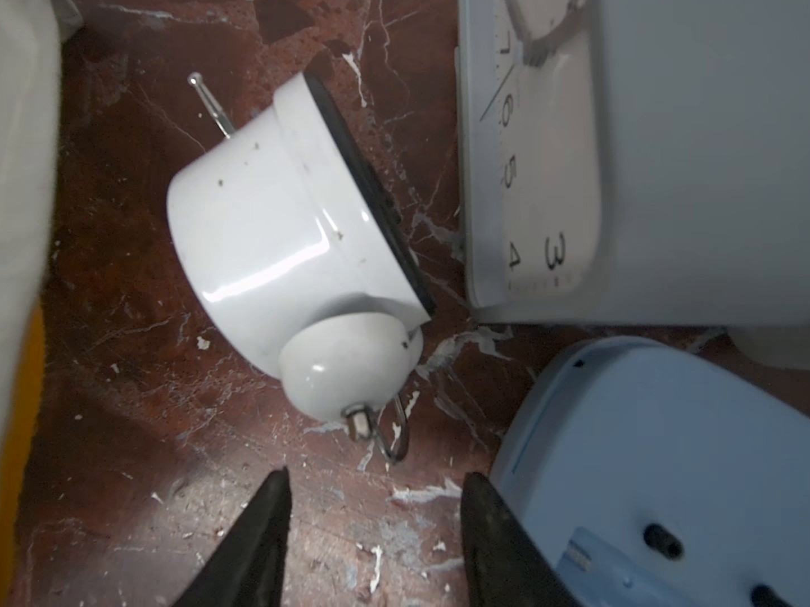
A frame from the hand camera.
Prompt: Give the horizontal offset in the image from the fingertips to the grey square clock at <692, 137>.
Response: 4.8 cm to the right

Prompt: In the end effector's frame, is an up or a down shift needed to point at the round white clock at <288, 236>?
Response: up

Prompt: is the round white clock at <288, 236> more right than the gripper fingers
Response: no

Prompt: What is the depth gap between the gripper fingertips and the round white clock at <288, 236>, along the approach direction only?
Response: 1.8 cm

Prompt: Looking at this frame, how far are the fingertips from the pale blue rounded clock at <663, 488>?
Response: 8.3 cm

